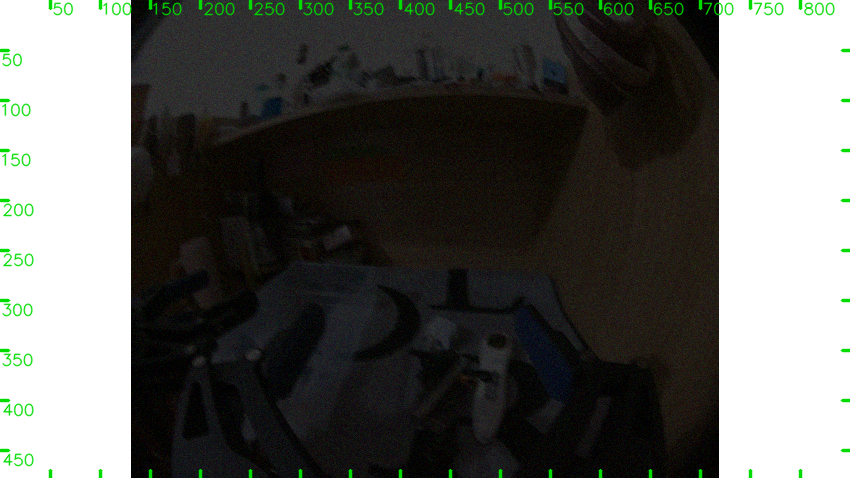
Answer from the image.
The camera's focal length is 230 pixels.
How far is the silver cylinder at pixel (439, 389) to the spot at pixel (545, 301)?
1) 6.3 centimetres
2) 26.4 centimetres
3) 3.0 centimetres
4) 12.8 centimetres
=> 2)
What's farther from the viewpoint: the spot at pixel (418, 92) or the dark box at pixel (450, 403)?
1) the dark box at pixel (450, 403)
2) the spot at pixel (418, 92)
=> 2)
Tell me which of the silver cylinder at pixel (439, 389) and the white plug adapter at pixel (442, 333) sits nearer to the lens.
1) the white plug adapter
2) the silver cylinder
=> 2)
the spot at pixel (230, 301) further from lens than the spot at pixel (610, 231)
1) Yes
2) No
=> 2)
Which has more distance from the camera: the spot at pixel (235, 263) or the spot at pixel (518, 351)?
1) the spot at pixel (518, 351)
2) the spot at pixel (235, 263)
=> 2)
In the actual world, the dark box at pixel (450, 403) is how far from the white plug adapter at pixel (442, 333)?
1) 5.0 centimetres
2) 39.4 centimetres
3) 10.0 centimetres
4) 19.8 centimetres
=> 3)
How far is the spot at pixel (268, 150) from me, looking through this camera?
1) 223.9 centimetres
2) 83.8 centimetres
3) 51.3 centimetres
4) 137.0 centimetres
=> 3)
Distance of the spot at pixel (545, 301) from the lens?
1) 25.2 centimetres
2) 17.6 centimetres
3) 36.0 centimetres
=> 3)
